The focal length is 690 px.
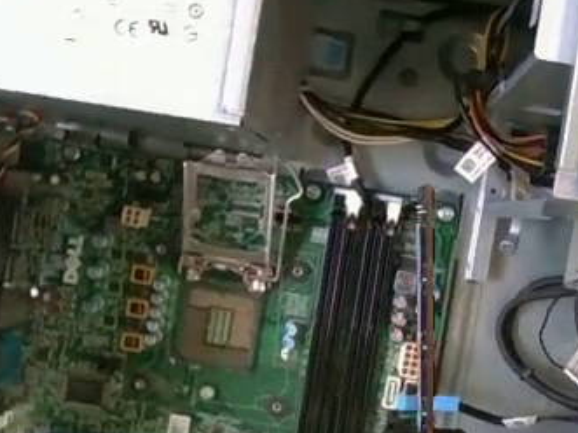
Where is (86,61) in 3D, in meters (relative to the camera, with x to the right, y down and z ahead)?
(-0.066, -0.051, 0.240)

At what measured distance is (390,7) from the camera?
0.38 m

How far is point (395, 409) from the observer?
360 millimetres

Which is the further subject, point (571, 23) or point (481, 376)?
point (481, 376)

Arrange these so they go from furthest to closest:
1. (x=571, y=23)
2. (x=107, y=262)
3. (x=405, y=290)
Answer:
(x=107, y=262) → (x=405, y=290) → (x=571, y=23)

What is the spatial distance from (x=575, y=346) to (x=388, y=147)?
0.15 metres

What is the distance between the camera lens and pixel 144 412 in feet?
1.26

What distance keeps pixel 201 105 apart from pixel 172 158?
0.16 meters

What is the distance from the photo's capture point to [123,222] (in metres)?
0.38

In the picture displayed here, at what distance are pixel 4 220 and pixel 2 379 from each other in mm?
105

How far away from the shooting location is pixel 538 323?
0.37 meters

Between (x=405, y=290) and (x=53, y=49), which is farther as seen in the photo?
(x=405, y=290)

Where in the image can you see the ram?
(426, 315)

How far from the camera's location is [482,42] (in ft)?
1.09

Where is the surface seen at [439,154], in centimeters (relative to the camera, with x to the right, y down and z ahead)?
(8.3, -3.4, 37.4)

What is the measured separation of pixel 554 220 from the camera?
367 millimetres

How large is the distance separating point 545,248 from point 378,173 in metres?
0.10

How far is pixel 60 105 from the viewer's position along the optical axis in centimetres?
27.2
